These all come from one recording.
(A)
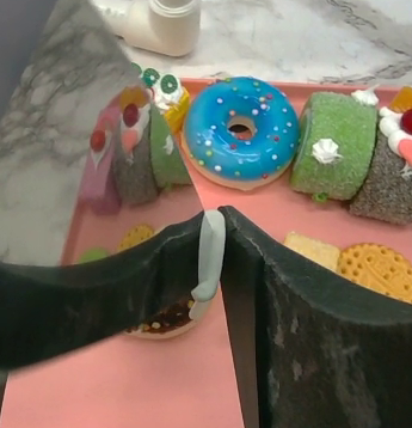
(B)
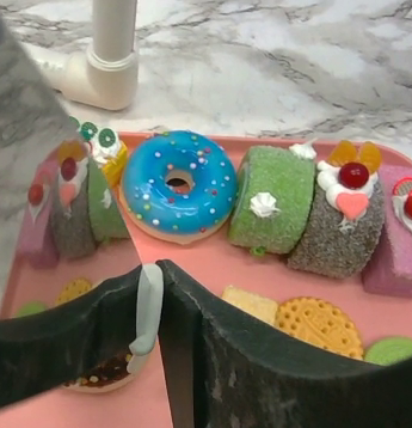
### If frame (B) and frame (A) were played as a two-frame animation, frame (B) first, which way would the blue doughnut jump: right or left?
right

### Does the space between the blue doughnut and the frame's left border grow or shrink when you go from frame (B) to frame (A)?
grow

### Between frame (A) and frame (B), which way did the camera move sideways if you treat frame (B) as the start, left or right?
left

